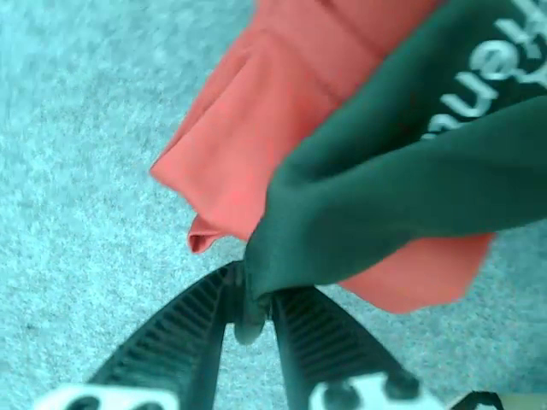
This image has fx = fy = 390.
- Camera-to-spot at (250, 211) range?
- roughly 0.165 m
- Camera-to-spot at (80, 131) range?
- roughly 0.204 m
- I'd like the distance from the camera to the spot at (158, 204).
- roughly 0.213 m
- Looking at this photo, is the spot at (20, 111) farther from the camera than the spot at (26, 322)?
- no
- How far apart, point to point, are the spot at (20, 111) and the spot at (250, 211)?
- roughly 0.140 m
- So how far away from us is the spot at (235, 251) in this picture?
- roughly 0.217 m
